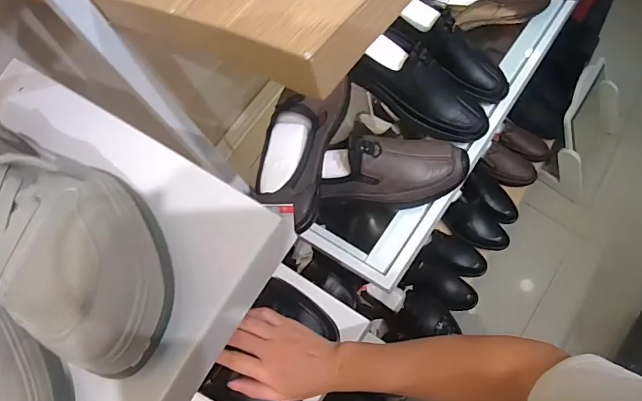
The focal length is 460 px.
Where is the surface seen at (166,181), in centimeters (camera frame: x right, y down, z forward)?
(-9.6, -1.4, 27.5)

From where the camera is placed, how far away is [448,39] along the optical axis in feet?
2.147

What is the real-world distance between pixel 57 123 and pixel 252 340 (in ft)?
0.953

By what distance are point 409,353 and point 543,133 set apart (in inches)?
39.29

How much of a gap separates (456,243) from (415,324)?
0.231 metres

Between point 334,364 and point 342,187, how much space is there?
0.807 feet

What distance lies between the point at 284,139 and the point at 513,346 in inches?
13.88

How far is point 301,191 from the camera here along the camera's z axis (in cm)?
54.1

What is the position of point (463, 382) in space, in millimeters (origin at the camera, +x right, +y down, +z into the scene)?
(128, 161, 375)

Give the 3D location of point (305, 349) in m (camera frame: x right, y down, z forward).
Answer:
(-0.018, 0.157, 0.468)

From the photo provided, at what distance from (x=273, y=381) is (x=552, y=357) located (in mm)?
282

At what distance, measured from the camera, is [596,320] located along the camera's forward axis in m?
1.249

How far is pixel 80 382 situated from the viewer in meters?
0.240

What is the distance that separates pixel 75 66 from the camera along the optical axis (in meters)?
0.460

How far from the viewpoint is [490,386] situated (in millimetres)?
352

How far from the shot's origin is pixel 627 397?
0.738 ft

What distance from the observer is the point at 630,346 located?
1096 millimetres

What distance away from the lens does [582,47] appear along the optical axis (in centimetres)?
113.7
